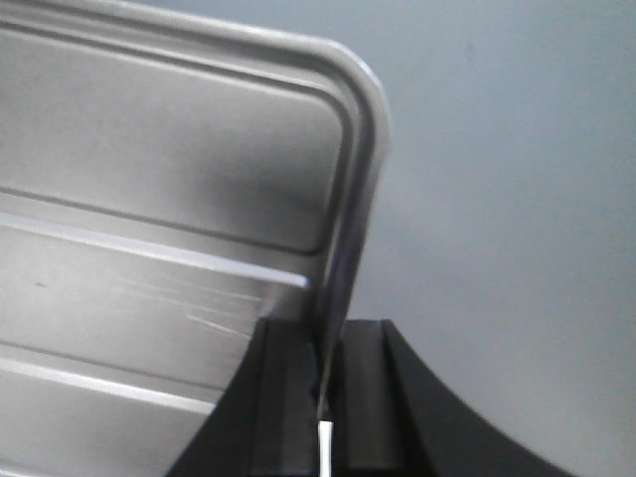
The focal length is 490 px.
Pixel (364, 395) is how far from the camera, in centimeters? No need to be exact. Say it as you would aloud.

Nine centimetres.

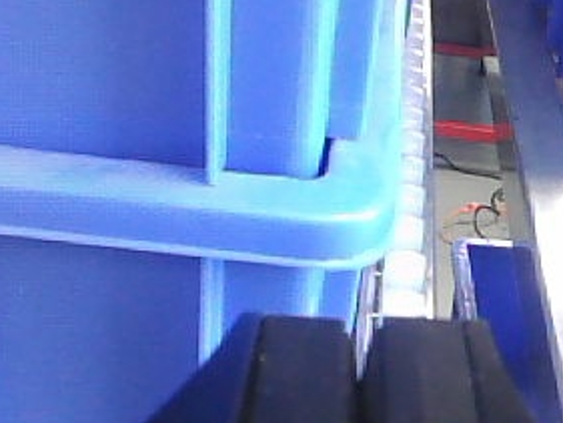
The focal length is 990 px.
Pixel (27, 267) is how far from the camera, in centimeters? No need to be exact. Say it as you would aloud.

Twenty-six centimetres.

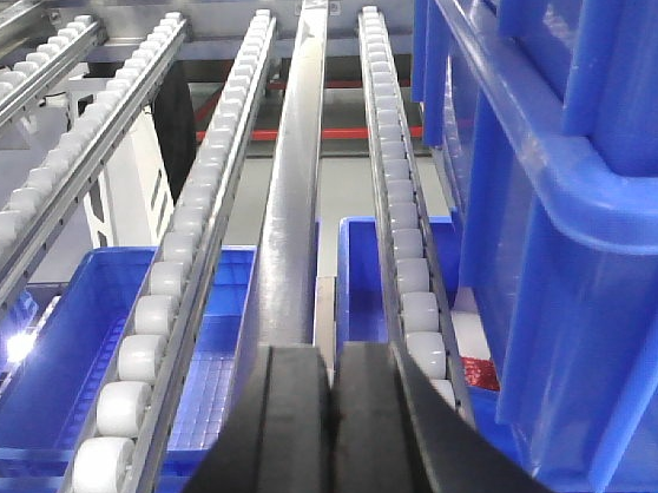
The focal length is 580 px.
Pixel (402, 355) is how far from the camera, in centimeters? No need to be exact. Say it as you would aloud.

Eleven centimetres.

